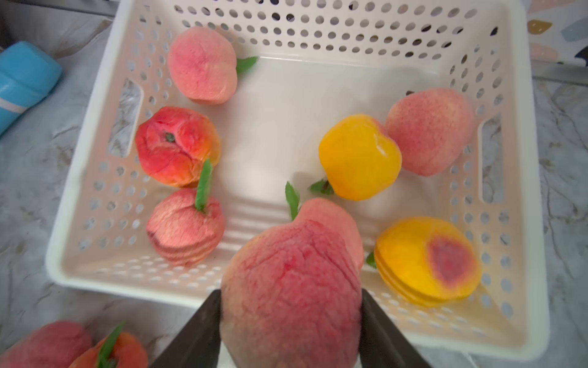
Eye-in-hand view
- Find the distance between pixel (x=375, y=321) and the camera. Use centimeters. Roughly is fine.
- approximately 7 cm
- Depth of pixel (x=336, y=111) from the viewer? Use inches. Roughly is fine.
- approximately 9 in
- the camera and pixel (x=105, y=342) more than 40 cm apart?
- no
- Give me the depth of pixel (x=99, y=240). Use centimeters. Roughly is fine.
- approximately 17 cm
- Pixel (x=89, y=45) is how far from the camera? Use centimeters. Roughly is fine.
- approximately 27 cm
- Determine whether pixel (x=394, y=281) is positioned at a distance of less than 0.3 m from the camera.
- yes
